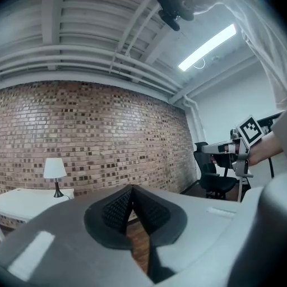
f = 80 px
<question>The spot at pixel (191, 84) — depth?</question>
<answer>approx. 1.71 meters</answer>
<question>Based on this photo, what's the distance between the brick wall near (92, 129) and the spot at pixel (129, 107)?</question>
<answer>approx. 0.76 meters</answer>
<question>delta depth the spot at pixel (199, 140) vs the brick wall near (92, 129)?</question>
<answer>approx. 1.23 meters</answer>
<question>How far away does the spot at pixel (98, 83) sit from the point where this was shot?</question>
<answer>approx. 1.15 meters</answer>
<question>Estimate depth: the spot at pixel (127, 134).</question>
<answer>approx. 1.29 meters</answer>
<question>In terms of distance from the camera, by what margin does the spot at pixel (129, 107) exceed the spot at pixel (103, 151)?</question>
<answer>approx. 0.40 meters</answer>
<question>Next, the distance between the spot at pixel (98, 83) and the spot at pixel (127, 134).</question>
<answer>approx. 1.06 meters</answer>
